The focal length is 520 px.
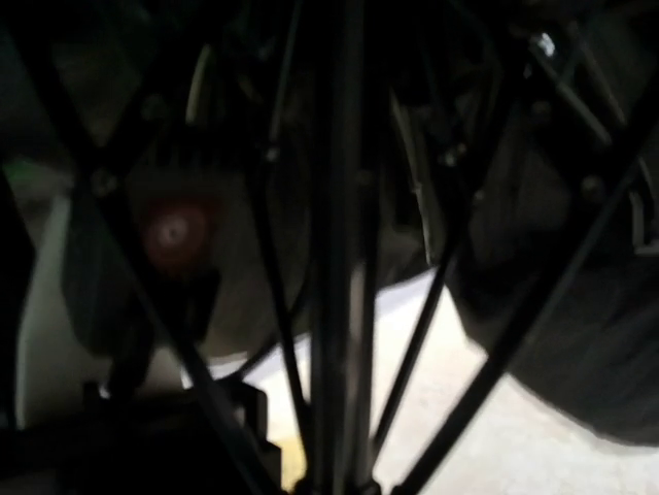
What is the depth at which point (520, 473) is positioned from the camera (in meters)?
0.416

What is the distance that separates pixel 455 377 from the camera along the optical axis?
0.569 m

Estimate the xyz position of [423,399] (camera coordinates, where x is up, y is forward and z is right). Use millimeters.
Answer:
(-163, 548, 107)

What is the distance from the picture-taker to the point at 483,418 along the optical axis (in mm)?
494

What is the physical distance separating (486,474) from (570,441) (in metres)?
0.083

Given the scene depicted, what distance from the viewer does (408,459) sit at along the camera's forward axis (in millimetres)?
474

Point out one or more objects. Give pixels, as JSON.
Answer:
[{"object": "shaft", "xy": [340, 258]}]

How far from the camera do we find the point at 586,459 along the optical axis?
15.91 inches

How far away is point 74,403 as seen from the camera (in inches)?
4.72

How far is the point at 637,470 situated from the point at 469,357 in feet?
0.798

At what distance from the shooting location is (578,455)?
1.352 feet

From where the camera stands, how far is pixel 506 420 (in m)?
0.481

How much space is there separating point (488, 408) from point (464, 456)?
0.068m

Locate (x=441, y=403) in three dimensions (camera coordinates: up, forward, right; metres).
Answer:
(-0.164, 0.534, 0.123)

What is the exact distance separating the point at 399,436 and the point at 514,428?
4.48 inches
